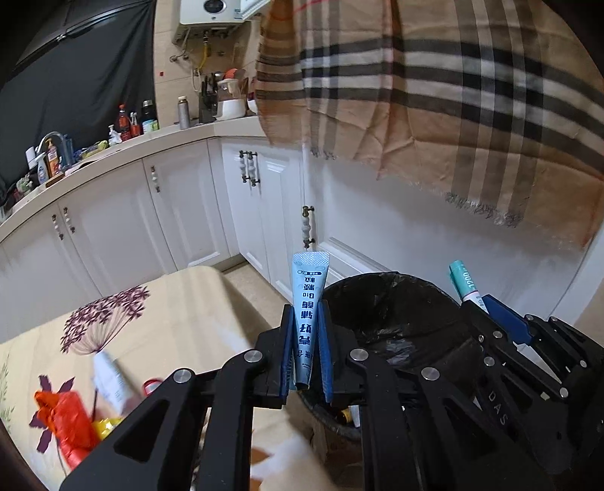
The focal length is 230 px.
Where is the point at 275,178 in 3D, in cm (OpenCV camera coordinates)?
(-8.8, -21.9, 65.2)

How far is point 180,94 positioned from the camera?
103.1 centimetres

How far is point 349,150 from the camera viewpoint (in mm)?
330

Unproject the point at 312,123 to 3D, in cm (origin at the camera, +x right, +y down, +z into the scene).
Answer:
(1.3, -23.3, 36.9)

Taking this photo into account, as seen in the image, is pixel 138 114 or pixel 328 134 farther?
pixel 138 114

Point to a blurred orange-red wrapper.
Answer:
(66, 423)

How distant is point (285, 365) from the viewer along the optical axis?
77 mm

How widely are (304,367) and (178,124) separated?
5.047ft

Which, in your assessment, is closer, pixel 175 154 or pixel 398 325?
pixel 398 325

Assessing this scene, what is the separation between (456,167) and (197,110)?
147.6cm

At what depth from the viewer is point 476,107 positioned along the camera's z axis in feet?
0.535

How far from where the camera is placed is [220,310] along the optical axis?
227 millimetres

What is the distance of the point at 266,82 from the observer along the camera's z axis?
358mm

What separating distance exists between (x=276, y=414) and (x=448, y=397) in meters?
0.133

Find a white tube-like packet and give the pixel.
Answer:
[111,382]

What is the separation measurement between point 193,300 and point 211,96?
4.166ft

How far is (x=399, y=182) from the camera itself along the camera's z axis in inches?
13.85

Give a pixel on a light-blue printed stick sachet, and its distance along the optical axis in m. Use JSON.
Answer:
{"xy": [308, 302], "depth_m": 0.122}

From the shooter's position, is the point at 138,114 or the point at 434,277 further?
the point at 138,114

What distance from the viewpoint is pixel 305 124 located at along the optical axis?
1.304 ft

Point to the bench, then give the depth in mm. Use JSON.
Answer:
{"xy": [181, 302], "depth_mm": 235}
